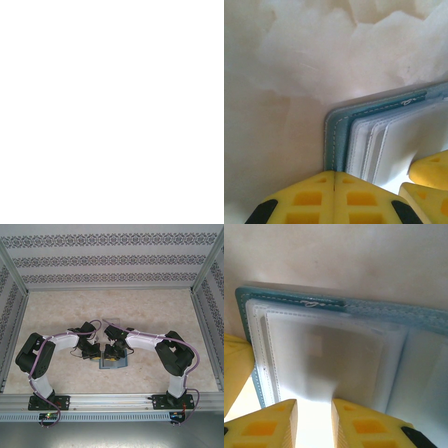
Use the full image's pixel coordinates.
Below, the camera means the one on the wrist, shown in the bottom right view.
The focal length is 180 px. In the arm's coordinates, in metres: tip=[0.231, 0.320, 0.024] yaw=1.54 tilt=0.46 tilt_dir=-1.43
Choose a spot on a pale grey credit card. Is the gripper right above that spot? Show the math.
Pale grey credit card: at (341, 350)
Spot straight below the gripper: (321, 396)
Gap right in the image ≈ 0.008 m
Gap up in the image ≈ 0.031 m
Image right, in the arm's axes = (cos(yaw), sin(yaw)) = (cos(1.54), sin(1.54)) = (0.031, 1.000)
Image up, in the arm's axes = (-sin(yaw), cos(yaw)) = (-1.000, 0.031)
Move = gap right × image right + gap up × image up = 0.008 × (0.031, 1.000) + 0.031 × (-1.000, 0.031) = (-0.031, 0.009) m
Target = tip + move = (0.231, 0.320) + (-0.031, 0.009) = (0.200, 0.329) m
Length of the move = √((-0.031)² + 0.009²) = 0.032 m
Lined up (within 0.02 m)? 0.032 ≥ 0.02, so no
